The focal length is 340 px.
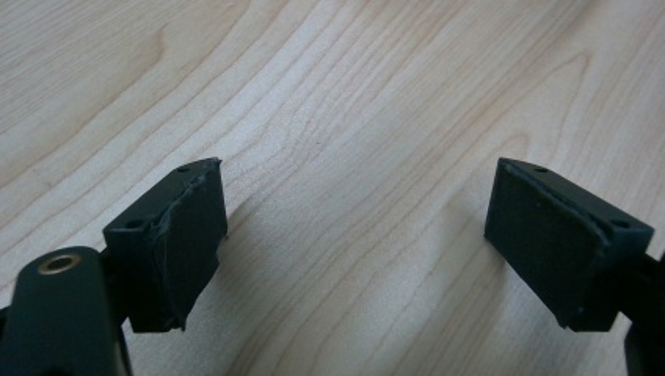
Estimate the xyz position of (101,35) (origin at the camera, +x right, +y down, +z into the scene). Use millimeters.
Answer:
(-90, -60, 131)

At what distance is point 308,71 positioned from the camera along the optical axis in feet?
0.41

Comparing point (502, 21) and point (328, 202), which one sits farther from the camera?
point (502, 21)

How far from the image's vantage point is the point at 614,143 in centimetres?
11.3

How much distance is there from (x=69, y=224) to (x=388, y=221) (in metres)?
0.10

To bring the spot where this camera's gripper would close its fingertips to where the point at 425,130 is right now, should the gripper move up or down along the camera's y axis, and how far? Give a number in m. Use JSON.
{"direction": "up", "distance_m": 0.026}

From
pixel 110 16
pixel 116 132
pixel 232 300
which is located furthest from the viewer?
pixel 110 16

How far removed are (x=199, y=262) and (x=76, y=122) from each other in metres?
0.08

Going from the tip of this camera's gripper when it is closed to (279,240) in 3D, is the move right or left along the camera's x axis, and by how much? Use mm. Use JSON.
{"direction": "left", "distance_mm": 25}

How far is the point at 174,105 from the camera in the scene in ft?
0.39

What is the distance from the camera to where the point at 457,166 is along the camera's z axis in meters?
0.11

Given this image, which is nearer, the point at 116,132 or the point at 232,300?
the point at 232,300

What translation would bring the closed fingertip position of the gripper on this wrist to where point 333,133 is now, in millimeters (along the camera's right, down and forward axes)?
(-10, -25, 1)

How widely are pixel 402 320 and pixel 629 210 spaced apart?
0.08 meters

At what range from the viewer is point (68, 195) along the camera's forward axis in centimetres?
10.4

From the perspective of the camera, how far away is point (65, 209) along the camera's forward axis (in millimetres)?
102

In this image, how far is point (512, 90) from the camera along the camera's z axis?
12.2 cm

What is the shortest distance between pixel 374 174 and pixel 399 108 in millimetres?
27

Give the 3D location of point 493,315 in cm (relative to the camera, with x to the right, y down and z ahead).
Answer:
(4.4, 3.5, 9.1)

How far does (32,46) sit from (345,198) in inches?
5.27

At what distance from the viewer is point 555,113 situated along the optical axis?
4.63 inches

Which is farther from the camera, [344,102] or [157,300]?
[344,102]

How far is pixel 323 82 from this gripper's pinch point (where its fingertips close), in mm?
48

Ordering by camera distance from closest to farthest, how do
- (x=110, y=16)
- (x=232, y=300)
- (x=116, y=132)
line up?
(x=232, y=300) < (x=116, y=132) < (x=110, y=16)

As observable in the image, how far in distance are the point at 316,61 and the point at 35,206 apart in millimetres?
102

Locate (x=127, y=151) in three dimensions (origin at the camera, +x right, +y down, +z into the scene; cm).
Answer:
(-6.6, -1.2, 11.1)

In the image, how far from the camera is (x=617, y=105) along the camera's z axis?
0.12 meters
